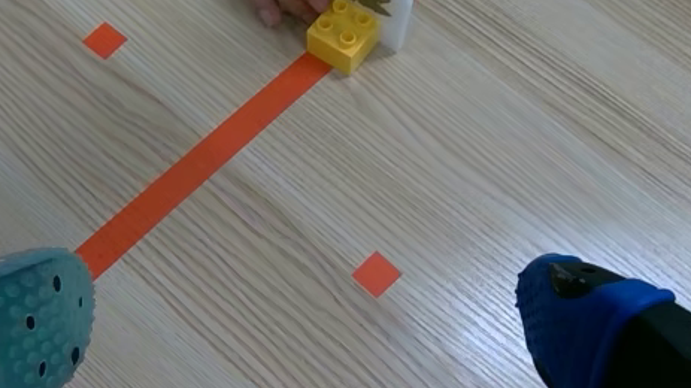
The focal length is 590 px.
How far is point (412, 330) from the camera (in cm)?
30.7
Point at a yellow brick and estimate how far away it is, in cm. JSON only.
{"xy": [342, 38], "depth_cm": 33.9}
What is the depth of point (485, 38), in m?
0.372
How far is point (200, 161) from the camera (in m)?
0.327
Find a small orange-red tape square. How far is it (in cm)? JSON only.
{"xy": [375, 273], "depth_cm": 31.5}
